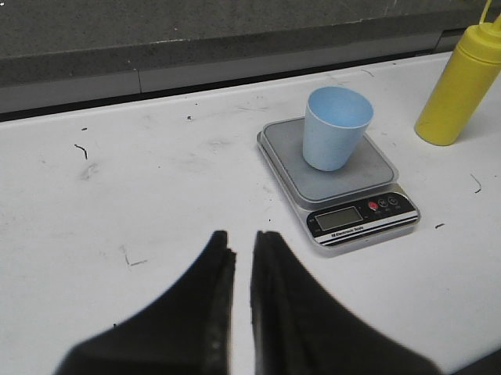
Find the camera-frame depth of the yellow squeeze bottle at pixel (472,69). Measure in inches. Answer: It's 19.3 in away.
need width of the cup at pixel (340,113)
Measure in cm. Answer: Approximately 6.6 cm.
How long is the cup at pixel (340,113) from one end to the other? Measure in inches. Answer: It's 4.0 in long.
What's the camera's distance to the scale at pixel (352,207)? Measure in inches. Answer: About 18.1 in from the camera.
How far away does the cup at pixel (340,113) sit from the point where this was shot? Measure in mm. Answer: Estimated at 465 mm.
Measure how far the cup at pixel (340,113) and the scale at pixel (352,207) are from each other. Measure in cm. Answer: That's roughly 11.4 cm.
